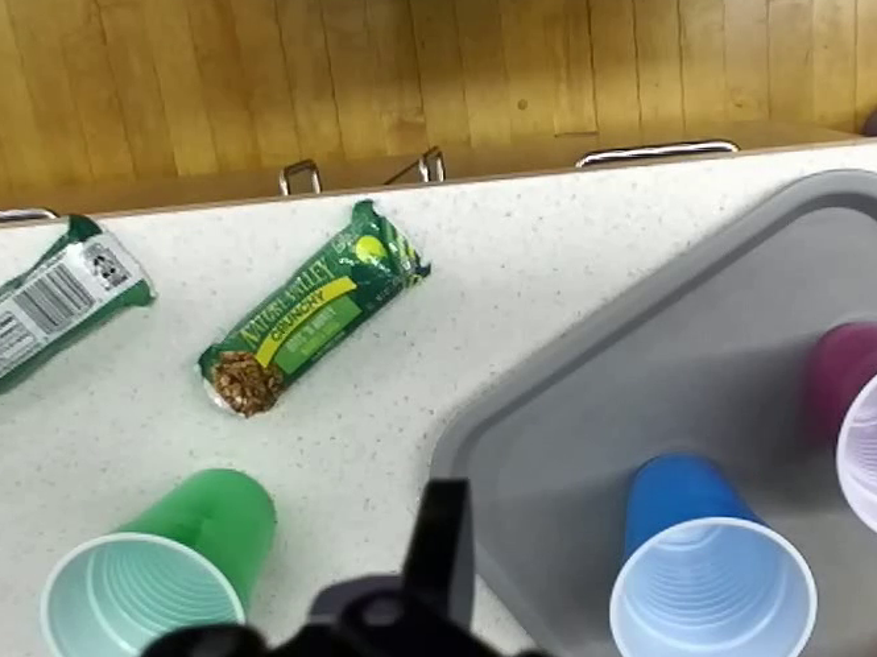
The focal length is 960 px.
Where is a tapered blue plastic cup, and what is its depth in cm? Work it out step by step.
Pixel: (715, 591)
Endpoints: (624, 564), (817, 597)
Size in the image = sqrt((817 - 624)**2 + (597 - 564)**2) = 196 px
Actual size ~ 9.9 cm
Distance from the camera = focal length * actual size / size in the image = 960 * 9.9 / 196 = 48.5 cm
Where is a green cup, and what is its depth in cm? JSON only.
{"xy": [157, 578], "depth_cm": 51.3}
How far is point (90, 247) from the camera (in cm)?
48.3
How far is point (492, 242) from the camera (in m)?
0.500
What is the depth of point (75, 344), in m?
0.517
